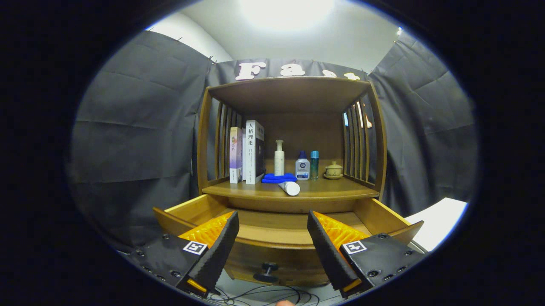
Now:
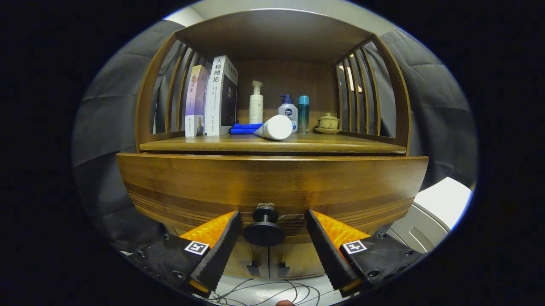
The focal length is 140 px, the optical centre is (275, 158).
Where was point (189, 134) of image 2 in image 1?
[232, 181]
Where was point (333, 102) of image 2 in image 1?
[340, 146]
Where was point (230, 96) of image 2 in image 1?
[260, 152]
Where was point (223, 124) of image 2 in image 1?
[256, 175]
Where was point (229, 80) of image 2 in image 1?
[259, 140]
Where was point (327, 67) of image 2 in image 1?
[335, 115]
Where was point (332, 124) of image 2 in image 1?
[336, 172]
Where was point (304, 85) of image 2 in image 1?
[316, 134]
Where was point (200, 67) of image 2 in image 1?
[236, 129]
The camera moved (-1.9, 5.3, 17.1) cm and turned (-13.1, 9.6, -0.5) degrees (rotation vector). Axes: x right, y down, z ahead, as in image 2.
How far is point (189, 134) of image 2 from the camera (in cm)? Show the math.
Same point in image 1: (232, 181)
Lens distortion: too large to triangulate
Estimated depth ≈ 30.3 cm
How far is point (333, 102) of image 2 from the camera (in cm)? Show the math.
Same point in image 1: (340, 146)
Lens distortion: too large to triangulate
Estimated depth ≈ 48.3 cm
